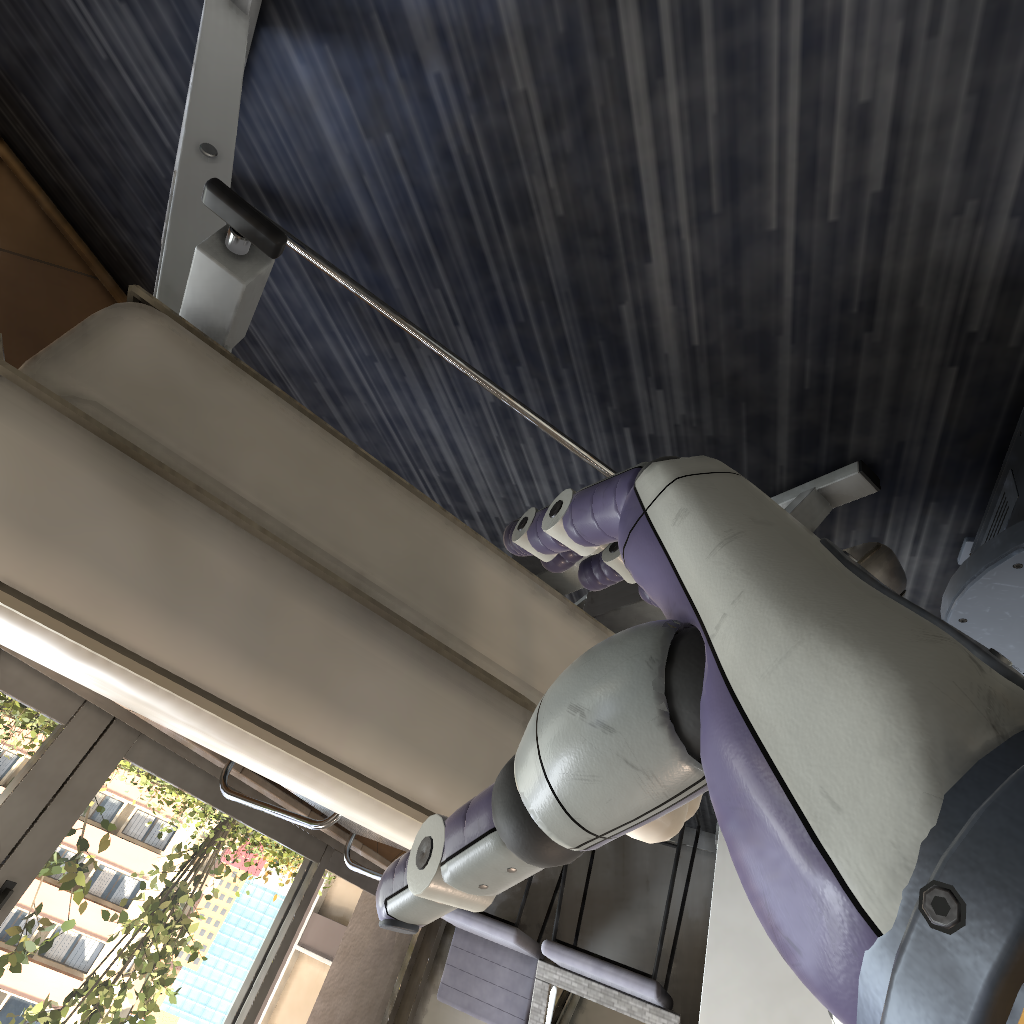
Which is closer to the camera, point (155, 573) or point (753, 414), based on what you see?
point (155, 573)

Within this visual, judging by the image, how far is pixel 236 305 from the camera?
390 millimetres

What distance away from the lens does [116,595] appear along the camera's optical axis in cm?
19.7

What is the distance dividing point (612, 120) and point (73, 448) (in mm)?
667

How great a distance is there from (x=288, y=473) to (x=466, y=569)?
0.122 meters

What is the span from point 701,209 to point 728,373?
0.764 ft

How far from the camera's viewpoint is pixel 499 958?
2237mm

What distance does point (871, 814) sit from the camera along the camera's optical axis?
0.063 meters

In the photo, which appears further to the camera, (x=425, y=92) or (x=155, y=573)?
(x=425, y=92)

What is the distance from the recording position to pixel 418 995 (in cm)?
230.7

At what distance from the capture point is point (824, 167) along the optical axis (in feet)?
2.055

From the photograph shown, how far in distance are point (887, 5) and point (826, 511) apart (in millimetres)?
604

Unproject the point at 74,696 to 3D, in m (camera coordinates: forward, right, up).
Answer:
(1.163, -0.861, -0.363)

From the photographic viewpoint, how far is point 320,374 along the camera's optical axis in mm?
1126

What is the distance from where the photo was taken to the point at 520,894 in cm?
247.2

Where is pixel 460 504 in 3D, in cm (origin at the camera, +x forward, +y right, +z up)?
(129.0, -11.2, 1.6)

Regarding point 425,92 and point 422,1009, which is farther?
point 422,1009

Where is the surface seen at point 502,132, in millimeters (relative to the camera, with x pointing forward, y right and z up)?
(704, -11, 452)

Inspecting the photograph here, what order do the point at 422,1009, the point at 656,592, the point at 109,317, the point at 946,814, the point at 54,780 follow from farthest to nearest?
the point at 422,1009
the point at 54,780
the point at 109,317
the point at 656,592
the point at 946,814

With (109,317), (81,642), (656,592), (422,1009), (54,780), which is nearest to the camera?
(656,592)

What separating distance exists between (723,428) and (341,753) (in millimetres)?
826

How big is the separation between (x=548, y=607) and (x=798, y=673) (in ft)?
1.098

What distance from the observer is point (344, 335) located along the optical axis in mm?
1031
